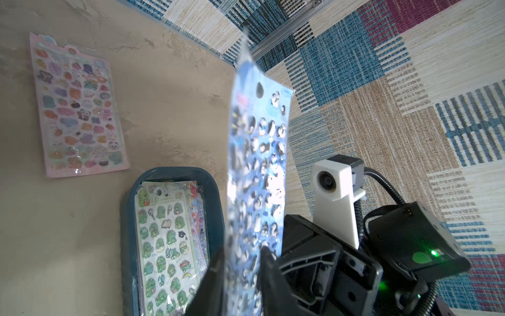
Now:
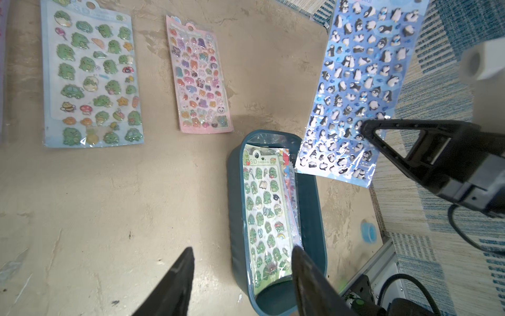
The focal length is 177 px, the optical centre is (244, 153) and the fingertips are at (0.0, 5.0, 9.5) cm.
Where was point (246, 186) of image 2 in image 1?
[143, 230]
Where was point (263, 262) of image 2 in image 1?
[165, 313]
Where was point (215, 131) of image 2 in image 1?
[103, 170]
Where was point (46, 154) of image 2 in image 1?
out of view
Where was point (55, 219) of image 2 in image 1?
out of view
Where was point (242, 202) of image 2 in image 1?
[134, 252]
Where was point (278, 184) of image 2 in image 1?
[184, 219]
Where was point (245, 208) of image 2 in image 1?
[139, 258]
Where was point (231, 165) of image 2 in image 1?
[126, 209]
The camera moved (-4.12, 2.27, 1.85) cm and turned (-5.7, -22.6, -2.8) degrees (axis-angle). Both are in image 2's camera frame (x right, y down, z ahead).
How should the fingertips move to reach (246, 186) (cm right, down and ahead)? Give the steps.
Match in image 1: (143, 230)
Lens distortion: small
Without the rotation = (143, 230) rotated by (5.7, 22.6, 2.8) degrees = (221, 199)
Disparity in x = 221 - 246 = -25 px
Pixels from centre = 221 - 244 = -23 px
Depth = (focal length * move right - pixels from centre * move ahead) / disparity = (177 * (-4.12) - (-23) * 1.85) / (-25) = (-729.24 - (-42.55)) / (-25) = -686.69 / (-25) = 27.5 cm
Right of the camera ~ 0.4 cm
Down from the camera ~ 4.7 cm
Offset = (right, down, depth) - fingertips = (0.4, 4.7, 27.5) - (0.0, 5.0, 9.5) = (0.4, -0.3, 18.0) cm
Is that point where the fingertips would close? no
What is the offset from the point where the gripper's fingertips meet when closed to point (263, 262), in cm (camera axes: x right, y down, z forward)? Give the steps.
Match in image 1: (165, 313)
Lens distortion: small
Without the rotation = (165, 313) rotated by (5.7, 22.6, 2.8) degrees = (236, 270)
Disparity in x = 236 - 263 = -27 px
Pixels from centre = 236 - 244 = -8 px
Depth = (focal length * move right - pixels from centre * move ahead) / disparity = (177 * (-4.12) - (-8) * 1.85) / (-27) = (-729.24 - (-14.8)) / (-27) = -714.44 / (-27) = 26.5 cm
Right of the camera ~ 3.0 cm
Down from the camera ~ 15.4 cm
Offset = (right, down, depth) - fingertips = (3.0, 15.4, 26.5) - (0.0, 5.0, 9.5) = (3.0, 10.4, 17.0) cm
Is that point where the fingertips would close? no
